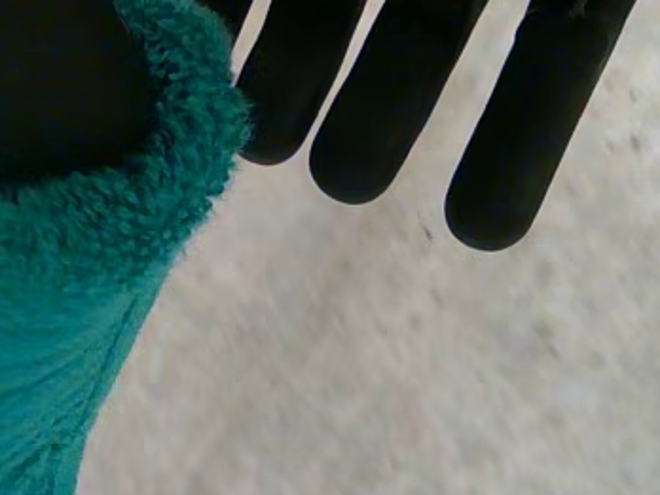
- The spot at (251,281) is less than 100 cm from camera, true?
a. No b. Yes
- b
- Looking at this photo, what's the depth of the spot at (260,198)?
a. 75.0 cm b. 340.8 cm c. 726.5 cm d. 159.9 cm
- a
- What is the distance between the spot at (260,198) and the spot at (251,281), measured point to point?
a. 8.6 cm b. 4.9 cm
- a
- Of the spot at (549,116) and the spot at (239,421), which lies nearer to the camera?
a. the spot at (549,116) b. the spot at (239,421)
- a
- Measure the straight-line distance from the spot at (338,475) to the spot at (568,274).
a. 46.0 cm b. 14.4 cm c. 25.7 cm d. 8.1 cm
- c
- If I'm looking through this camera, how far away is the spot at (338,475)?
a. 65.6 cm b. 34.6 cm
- a
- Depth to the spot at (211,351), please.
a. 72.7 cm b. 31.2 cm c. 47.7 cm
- a
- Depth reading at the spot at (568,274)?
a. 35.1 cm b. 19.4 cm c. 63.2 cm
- c
